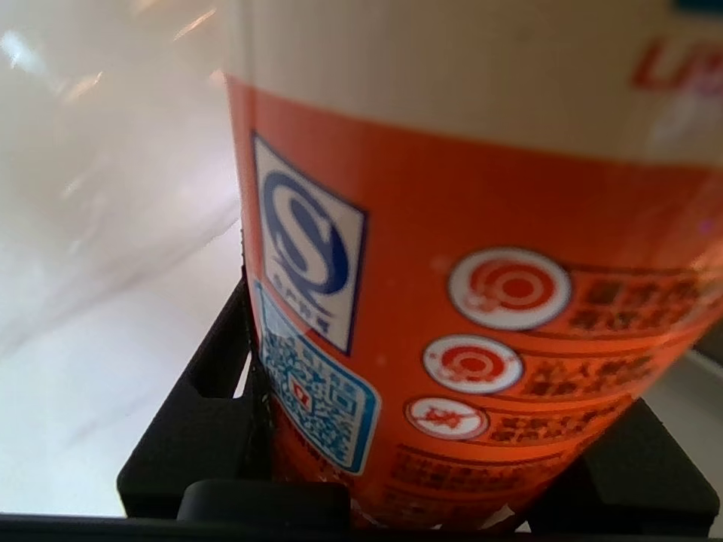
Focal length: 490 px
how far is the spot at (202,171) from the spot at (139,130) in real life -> 55 millimeters.
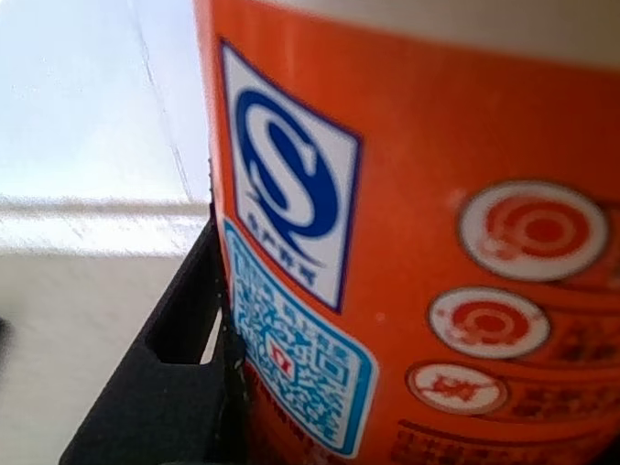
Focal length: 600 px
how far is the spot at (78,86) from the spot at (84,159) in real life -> 61 millimeters.
